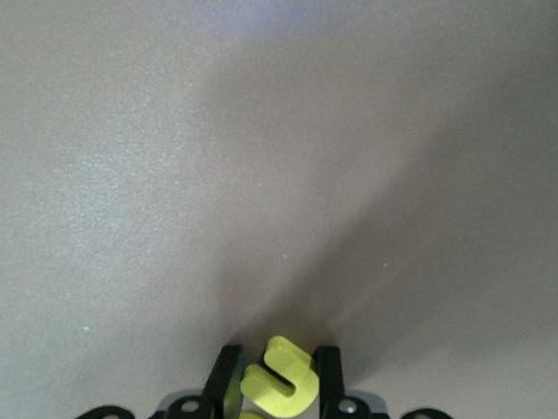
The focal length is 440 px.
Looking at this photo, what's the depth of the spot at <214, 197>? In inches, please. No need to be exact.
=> about 6 inches
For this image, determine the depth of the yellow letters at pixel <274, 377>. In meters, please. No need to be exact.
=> about 0.16 meters
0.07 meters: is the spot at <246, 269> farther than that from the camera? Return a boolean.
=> true
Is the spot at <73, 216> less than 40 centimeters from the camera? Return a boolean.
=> true
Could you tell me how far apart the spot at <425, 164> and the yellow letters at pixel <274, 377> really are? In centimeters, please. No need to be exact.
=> about 9 centimeters
